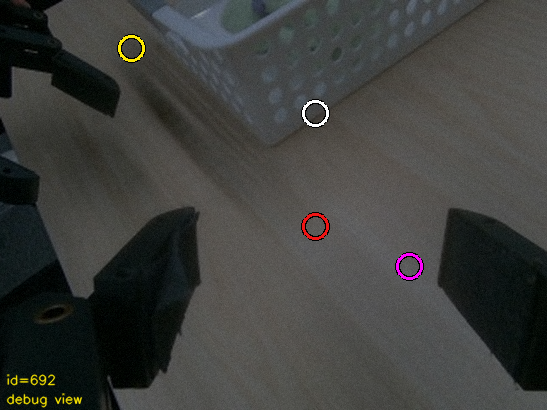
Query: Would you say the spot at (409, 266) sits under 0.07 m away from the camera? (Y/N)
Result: N
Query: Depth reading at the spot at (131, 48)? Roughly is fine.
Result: 0.35 m
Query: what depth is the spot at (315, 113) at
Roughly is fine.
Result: 0.24 m
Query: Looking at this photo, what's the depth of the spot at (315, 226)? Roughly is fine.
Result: 0.20 m
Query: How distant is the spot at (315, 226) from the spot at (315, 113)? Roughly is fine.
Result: 0.08 m
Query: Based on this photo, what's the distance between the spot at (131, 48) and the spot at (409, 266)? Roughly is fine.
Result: 0.31 m
